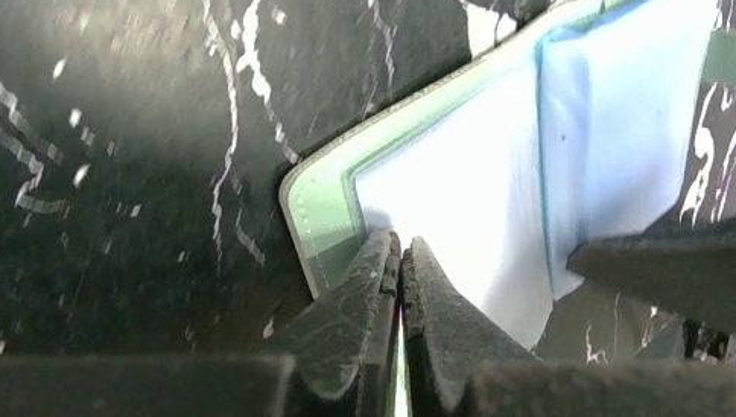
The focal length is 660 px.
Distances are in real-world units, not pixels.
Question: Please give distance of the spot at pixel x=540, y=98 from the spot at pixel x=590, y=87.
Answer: about 17 mm

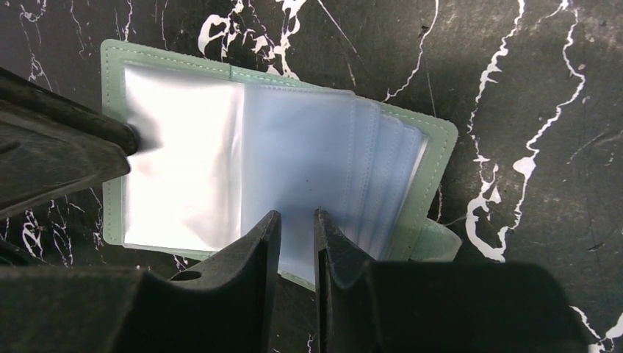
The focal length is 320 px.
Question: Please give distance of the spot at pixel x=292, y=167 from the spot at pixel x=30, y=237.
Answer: about 287 mm

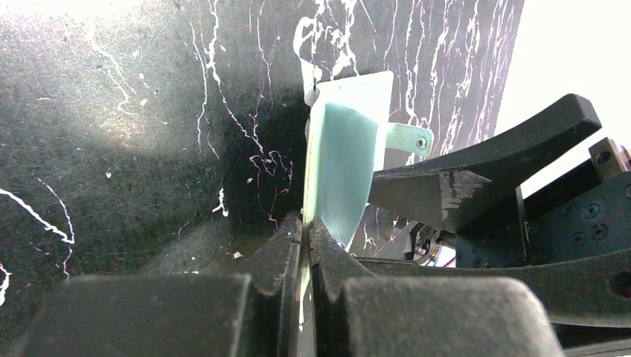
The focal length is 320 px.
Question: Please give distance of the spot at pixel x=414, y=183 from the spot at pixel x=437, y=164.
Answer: about 16 mm

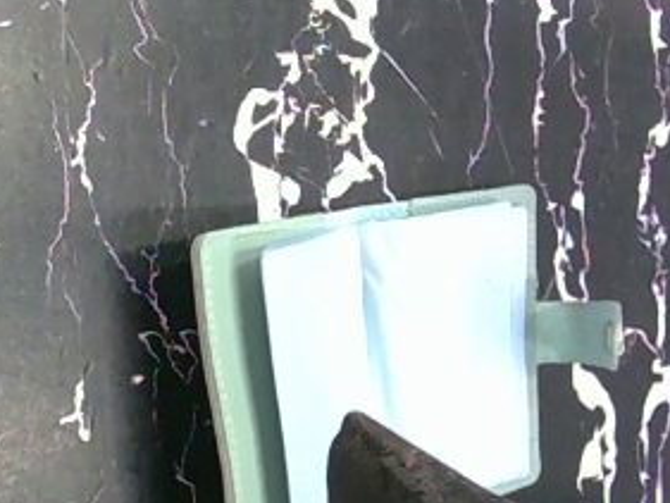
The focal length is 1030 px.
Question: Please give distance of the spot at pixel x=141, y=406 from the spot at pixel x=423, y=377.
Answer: about 98 mm

